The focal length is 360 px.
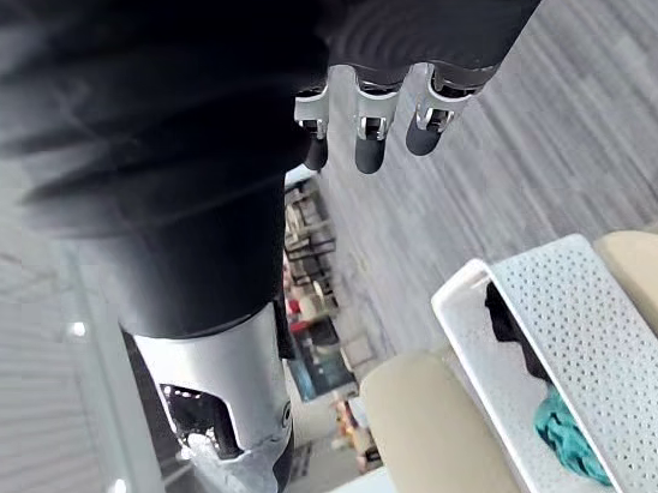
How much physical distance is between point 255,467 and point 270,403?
1.9 centimetres

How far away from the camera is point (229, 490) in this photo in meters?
0.086

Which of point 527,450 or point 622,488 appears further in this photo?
point 527,450

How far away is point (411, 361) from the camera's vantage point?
68.8cm

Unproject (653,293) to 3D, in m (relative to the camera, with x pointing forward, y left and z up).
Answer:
(0.395, -0.347, -0.050)

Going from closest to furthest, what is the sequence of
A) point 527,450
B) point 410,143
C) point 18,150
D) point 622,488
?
1. point 18,150
2. point 410,143
3. point 622,488
4. point 527,450

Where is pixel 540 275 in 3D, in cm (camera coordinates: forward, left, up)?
(44.2, -25.3, -3.5)

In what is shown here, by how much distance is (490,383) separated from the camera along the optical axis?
1.977 feet

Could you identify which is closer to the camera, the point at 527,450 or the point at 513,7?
the point at 513,7

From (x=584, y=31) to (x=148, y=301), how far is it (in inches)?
39.09

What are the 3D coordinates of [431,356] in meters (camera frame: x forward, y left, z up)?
(0.689, -0.195, -0.210)

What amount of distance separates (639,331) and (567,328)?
0.080 meters

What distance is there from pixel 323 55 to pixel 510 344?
2.140 feet

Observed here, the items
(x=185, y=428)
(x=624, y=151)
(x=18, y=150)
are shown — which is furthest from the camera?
(x=624, y=151)

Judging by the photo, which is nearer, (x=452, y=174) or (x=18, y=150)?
(x=18, y=150)

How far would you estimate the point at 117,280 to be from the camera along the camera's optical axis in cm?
5.8

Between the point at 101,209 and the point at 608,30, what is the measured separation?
967mm

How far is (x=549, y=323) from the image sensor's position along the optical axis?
1.378ft

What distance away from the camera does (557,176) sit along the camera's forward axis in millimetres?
953

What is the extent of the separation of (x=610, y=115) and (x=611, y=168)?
0.112 m

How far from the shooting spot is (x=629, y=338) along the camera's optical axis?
413 mm

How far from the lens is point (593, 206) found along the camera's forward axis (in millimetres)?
889

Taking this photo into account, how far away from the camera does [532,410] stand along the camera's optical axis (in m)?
0.576
